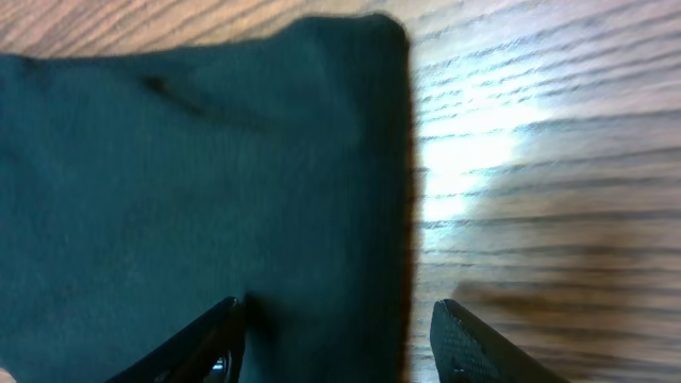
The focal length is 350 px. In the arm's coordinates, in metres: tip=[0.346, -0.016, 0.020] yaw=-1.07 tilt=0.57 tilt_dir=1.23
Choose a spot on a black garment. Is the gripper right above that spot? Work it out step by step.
Black garment: pixel (204, 161)
Going straight down, the gripper lands at: (366, 290)
Gap right in the image ≈ -0.068 m
Gap up in the image ≈ 0.045 m
Image right, in the arm's axes = (cos(yaw), sin(yaw)) = (cos(-1.07), sin(-1.07)) = (0.480, -0.877)
Image up, in the arm's axes = (-sin(yaw), cos(yaw)) = (0.877, 0.480)
Move = gap right × image right + gap up × image up = -0.068 × (0.480, -0.877) + 0.045 × (0.877, 0.480) = (0.007, 0.081) m
New position = tip + move = (0.346, -0.016) + (0.007, 0.081) = (0.353, 0.065) m
Length of the move = √(0.007² + 0.081²) = 0.081 m
Lined up (within 0.02 m)? 0.081 ≥ 0.02, so no
